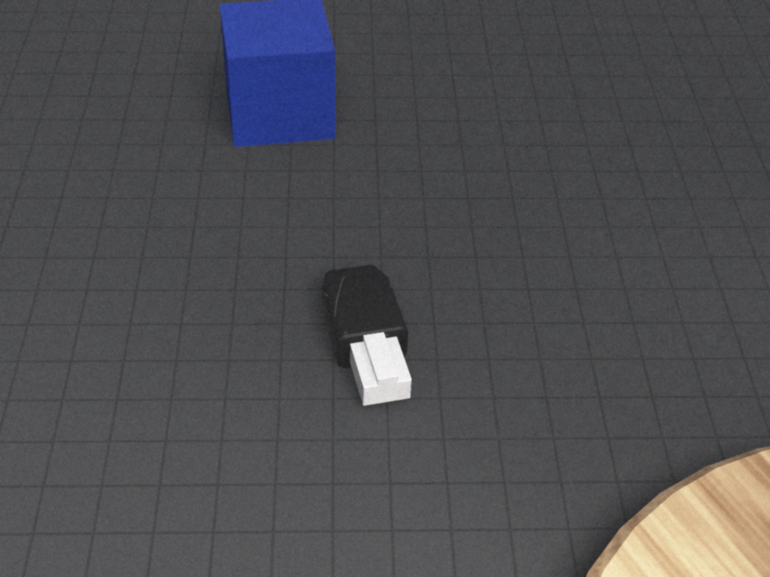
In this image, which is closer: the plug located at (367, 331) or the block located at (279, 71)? It looks like the plug is nearer.
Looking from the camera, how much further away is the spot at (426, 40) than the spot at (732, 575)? About 6.8 in further away.
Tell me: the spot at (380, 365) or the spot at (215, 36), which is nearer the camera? Going with the spot at (380, 365).
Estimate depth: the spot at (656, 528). Roughly 10.0 in.
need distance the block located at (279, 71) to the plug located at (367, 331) Approximately 3.8 in.
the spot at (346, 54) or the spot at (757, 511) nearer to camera The spot at (757, 511) sits closer.
